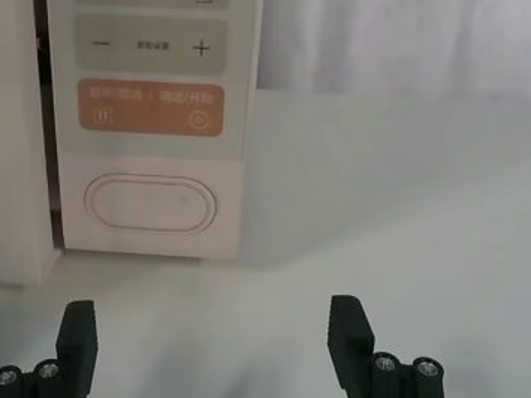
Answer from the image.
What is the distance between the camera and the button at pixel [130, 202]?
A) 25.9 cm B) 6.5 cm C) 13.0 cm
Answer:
A
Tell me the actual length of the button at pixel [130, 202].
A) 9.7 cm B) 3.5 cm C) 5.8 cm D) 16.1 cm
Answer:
C
